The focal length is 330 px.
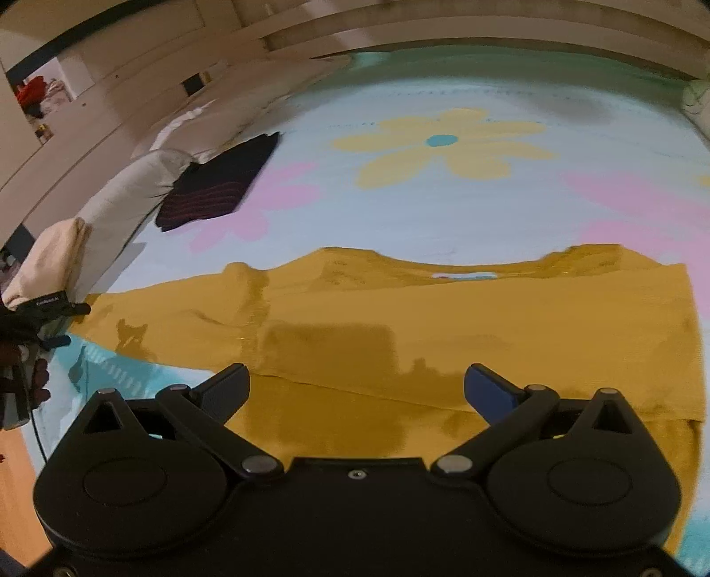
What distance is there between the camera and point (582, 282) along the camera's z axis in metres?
0.226

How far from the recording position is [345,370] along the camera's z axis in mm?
246

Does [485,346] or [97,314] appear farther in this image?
[97,314]

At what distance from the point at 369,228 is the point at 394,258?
58 mm

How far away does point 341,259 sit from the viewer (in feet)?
1.070

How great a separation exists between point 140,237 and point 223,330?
38.9cm

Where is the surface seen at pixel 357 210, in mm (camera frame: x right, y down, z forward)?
(-2, -100, 381)

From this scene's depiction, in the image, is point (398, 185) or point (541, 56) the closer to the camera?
point (398, 185)

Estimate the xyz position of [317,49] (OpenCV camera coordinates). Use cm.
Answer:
(-14.0, -81.6, 87.4)

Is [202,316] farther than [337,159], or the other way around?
[337,159]

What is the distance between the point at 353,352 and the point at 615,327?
205mm

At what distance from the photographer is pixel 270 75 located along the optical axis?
0.801 m

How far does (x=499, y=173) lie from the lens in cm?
35.7

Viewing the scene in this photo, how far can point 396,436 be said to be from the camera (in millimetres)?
205

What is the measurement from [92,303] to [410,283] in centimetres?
52.8

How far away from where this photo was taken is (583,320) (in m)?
0.208

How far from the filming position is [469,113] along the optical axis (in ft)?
1.555

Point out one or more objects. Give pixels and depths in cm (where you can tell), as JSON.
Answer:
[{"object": "beige pillow", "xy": [49, 262]}, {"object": "dark striped folded garment", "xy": [218, 187], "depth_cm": 50.8}, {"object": "flowered blanket", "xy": [444, 200], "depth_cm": 35.1}, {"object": "mustard shirt", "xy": [444, 320], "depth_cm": 25.0}]
